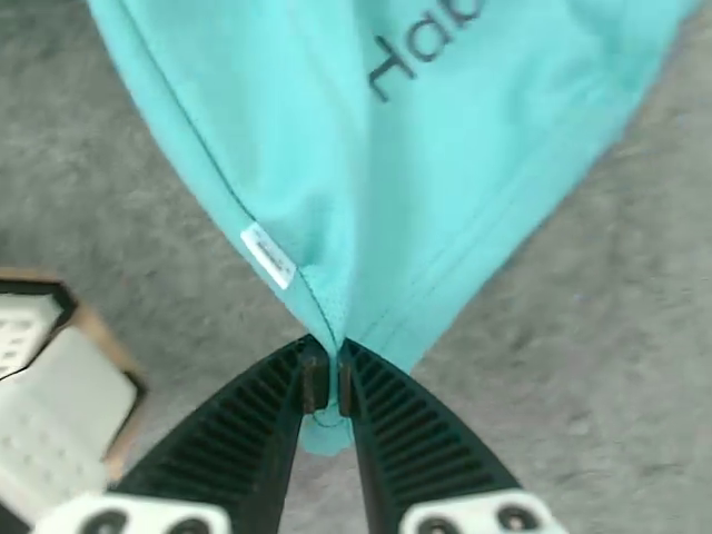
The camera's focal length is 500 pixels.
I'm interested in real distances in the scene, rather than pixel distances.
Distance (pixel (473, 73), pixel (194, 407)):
20.6 cm.
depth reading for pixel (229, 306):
23.9 cm.
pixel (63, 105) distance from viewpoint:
19.8 cm.
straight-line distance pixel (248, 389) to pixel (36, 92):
16.6 cm.
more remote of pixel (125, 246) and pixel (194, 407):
Pixel (194, 407).
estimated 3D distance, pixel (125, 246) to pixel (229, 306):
5.2 cm.
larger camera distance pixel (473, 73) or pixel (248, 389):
Pixel (473, 73).
